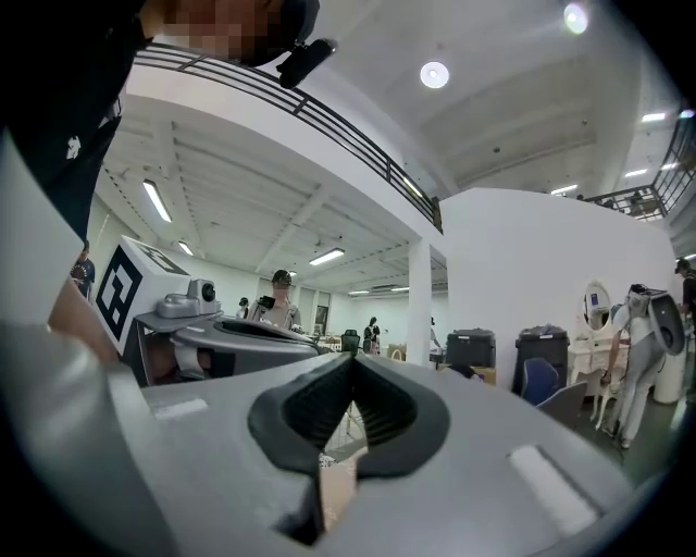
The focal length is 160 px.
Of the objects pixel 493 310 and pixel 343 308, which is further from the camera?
pixel 343 308

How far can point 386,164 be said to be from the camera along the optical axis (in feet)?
7.44

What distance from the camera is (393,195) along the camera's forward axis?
1925 millimetres

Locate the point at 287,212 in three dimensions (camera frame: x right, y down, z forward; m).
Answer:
(-0.988, -0.940, 2.310)

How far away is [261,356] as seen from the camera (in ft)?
0.28

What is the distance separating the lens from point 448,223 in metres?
2.87

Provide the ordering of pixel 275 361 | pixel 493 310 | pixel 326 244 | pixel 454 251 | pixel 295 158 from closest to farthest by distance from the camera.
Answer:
pixel 275 361
pixel 295 158
pixel 493 310
pixel 454 251
pixel 326 244

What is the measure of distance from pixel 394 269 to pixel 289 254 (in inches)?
107.93

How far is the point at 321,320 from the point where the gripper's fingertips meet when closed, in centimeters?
606.5

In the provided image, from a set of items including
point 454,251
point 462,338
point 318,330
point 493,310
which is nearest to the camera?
point 462,338

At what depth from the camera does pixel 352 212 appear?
87.43 inches

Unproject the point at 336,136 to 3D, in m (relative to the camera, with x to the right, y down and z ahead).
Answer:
(-0.224, -1.910, 1.872)

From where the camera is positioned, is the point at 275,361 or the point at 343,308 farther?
the point at 343,308

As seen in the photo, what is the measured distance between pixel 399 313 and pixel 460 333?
429.3 centimetres

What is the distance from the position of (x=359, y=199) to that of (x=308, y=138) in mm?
795

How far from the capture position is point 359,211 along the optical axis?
2.20 m

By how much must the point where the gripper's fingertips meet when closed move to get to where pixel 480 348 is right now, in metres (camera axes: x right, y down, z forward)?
(1.435, 0.780, 1.372)

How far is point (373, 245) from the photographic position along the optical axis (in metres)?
3.19

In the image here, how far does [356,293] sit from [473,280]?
392.4cm

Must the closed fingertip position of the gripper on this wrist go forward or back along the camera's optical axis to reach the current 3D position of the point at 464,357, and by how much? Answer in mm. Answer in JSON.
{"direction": "forward", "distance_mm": 1469}

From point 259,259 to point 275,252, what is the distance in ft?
4.40

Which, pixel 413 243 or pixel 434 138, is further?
pixel 434 138

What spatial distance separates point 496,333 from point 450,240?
1.76 m

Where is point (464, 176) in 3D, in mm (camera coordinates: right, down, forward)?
(3991, -3486, 4667)

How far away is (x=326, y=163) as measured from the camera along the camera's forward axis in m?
1.34

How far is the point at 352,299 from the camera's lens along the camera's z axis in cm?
607.8

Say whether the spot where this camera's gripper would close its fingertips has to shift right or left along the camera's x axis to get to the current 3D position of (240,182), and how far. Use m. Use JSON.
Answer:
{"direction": "left", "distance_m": 1.403}
